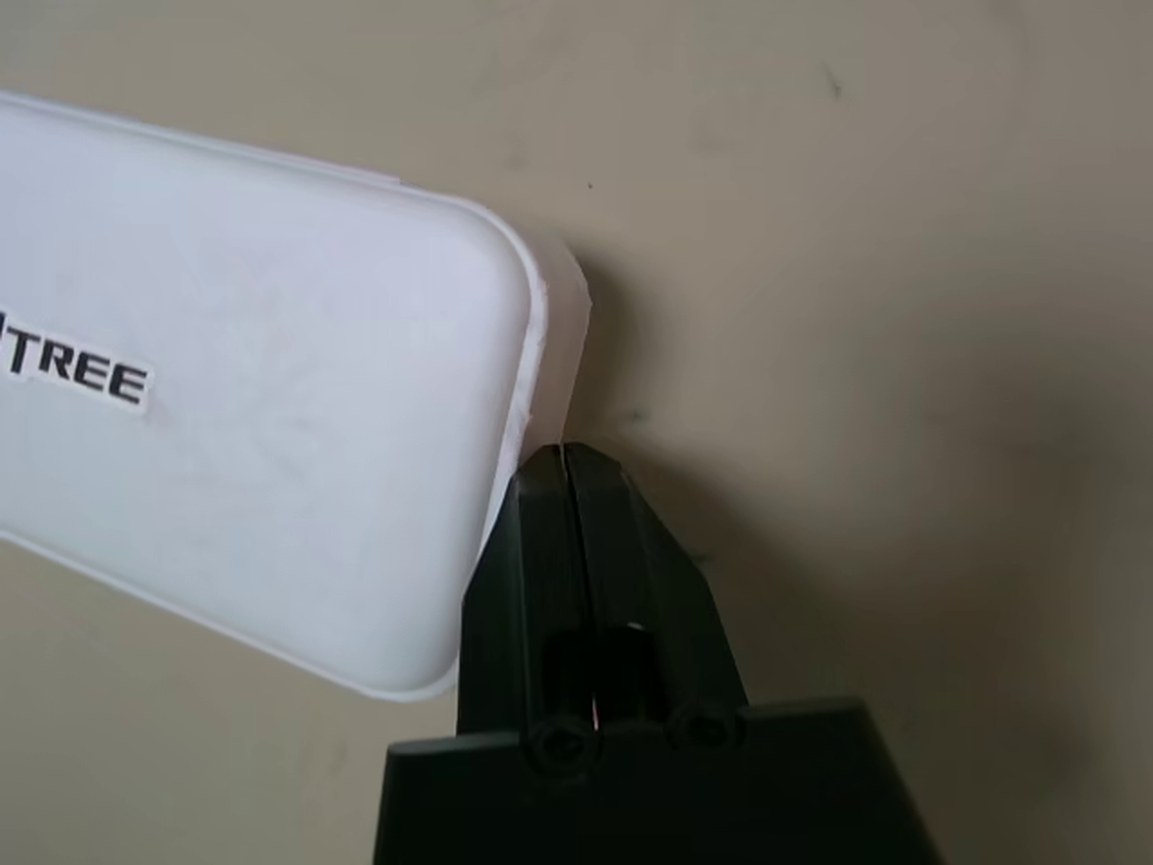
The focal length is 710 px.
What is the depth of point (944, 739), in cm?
15.1
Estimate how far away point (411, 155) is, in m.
0.178
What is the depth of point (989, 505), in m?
0.145
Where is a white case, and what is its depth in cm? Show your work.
Location: (285, 379)
Edges: (197, 620), (305, 160)
Apparent span = sqrt((305 - 197)^2 + (620 - 160)^2) = 473 px
True span ≈ 9.1 cm
Distance = focal length * true span / apparent span = 710 * 9.1 / 473 = 13.7 cm
